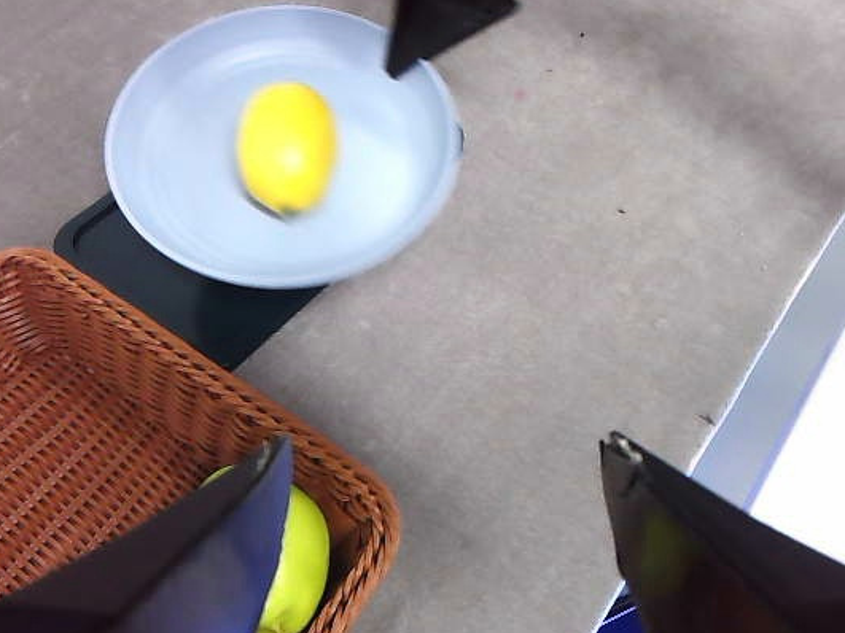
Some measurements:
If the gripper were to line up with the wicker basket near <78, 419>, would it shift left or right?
left
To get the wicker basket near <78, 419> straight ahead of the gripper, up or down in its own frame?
down
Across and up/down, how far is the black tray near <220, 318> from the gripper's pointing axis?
0.147 m to the left, 0.095 m down
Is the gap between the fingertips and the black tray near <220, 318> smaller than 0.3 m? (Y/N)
N
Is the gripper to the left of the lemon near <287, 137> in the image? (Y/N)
N
